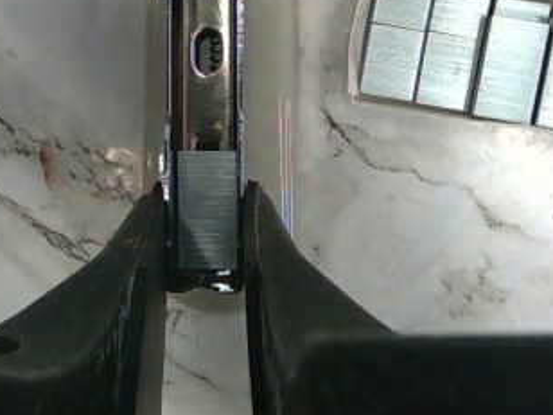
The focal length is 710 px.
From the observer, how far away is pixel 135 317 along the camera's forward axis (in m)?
0.09

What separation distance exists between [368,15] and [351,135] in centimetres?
2.8

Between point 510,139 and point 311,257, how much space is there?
0.178 ft

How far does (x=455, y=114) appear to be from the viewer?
16.4cm

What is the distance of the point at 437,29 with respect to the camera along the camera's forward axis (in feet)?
0.51

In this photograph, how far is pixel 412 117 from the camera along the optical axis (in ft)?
0.54

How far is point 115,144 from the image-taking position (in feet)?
0.56

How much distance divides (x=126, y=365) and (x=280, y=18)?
104 mm

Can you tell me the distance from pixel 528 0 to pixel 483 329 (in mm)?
77

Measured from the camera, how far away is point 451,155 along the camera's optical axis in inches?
6.58

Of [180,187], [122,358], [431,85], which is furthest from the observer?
[431,85]

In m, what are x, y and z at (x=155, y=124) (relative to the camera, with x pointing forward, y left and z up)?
(0.169, 0.029, 0.020)

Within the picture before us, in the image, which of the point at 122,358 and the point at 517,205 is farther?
the point at 517,205

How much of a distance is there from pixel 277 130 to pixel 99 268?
73mm

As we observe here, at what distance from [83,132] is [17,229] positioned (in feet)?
0.10

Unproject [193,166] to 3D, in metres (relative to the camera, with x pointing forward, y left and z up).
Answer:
(0.137, 0.016, 0.008)

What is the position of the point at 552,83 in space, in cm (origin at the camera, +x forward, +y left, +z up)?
(15.1, -5.9, 2.7)

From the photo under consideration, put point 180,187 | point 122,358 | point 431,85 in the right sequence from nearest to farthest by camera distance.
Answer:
point 122,358
point 180,187
point 431,85

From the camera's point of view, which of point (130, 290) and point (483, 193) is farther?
point (483, 193)

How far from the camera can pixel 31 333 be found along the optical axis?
8.1 cm

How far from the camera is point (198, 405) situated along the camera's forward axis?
181 mm

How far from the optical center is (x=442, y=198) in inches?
6.66

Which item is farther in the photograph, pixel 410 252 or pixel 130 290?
pixel 410 252
